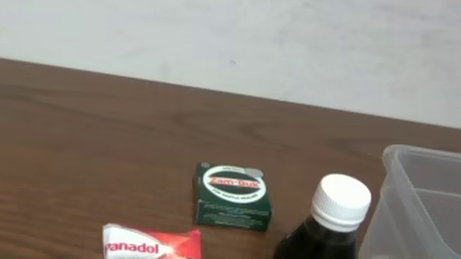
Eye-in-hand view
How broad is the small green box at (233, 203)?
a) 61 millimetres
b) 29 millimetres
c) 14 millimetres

a) 61 millimetres

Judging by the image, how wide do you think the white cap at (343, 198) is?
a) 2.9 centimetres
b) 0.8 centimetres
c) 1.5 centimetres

a) 2.9 centimetres

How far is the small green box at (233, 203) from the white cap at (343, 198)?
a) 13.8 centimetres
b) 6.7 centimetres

a) 13.8 centimetres

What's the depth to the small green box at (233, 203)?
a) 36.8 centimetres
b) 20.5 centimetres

a) 36.8 centimetres

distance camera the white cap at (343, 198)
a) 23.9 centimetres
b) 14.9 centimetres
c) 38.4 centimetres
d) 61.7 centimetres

a) 23.9 centimetres

